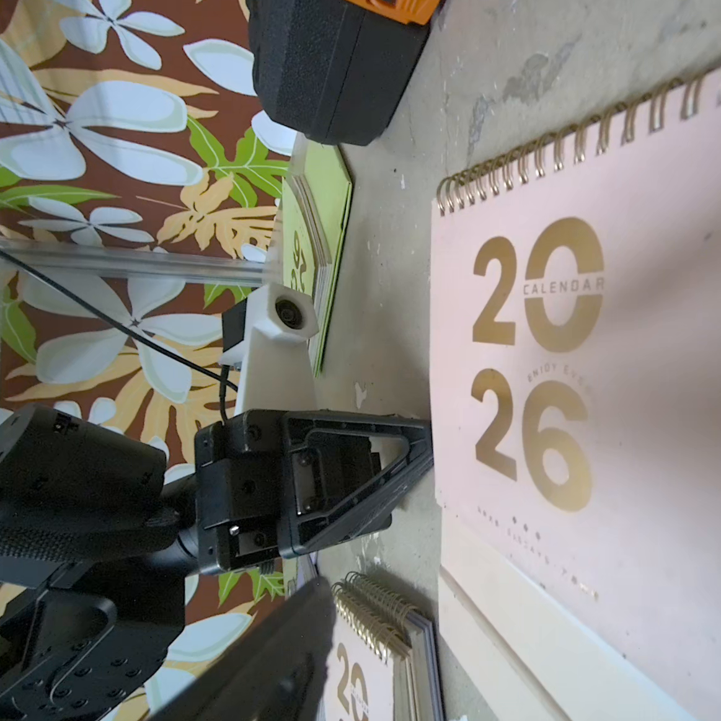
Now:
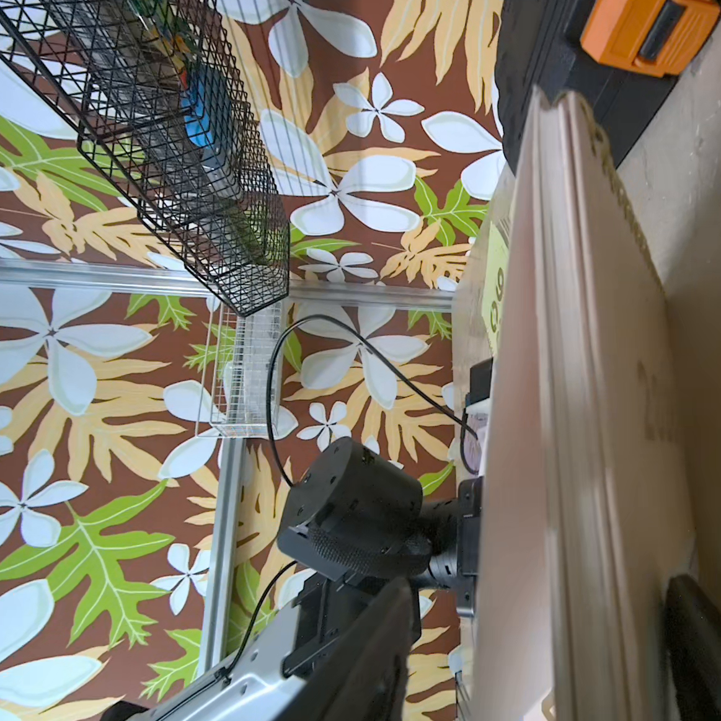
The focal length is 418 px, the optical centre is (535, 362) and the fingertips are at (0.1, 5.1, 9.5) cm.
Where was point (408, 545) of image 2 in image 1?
[147, 523]
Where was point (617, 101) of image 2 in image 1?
[362, 43]
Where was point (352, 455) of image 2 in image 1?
[32, 423]
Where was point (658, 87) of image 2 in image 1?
[406, 36]
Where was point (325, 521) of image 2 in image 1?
out of view
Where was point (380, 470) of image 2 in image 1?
[89, 441]
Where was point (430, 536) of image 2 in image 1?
[179, 508]
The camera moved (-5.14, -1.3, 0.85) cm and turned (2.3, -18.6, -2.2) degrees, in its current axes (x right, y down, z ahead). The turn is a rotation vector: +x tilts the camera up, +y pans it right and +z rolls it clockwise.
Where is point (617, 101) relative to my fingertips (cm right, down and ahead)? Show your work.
Match in image 1: (362, 43)
Lens distortion: small
Corrected for the turn = (362, 43) rotated by (-2.3, 18.6, 2.2) degrees = (520, 86)
Parallax in x = 520 - 617 = -97 px
Pixels from centre = 520 - 535 = -15 px
Depth = (focal length * move right - pixels from centre * move ahead) / parallax = (418 * (-5.14) - (-15) * 0.85) / (-97) = (-2148.52 - (-12.75)) / (-97) = -2135.77 / (-97) = 22.0 cm
Right of the camera ≈ 4.3 cm
Down from the camera ≈ -12.8 cm
Offset = (right, down, depth) - fingertips = (4.3, -12.8, 22.0) - (0.1, 5.1, 9.5) = (4.2, -17.9, 12.5) cm
Between the fingers? no
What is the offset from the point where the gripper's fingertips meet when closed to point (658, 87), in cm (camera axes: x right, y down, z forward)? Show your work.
Match in image 1: (406, 36)
Lens distortion: small
Corrected for the turn = (406, 36) rotated by (-2.3, 18.6, 2.2) degrees = (558, 72)
Parallax in x = 558 - 658 = -100 px
Pixels from centre = 558 - 535 = 23 px
Depth = (focal length * move right - pixels from centre * move ahead) / parallax = (418 * (-5.14) - 23 * 0.85) / (-100) = (-2148.52 - 19.55) / (-100) = -2168.07 / (-100) = 21.7 cm
Right of the camera ≈ 6.4 cm
Down from the camera ≈ -13.3 cm
Offset = (right, down, depth) - fingertips = (6.4, -13.3, 21.7) - (0.1, 5.1, 9.5) = (6.3, -18.4, 12.2) cm
Between the fingers? no
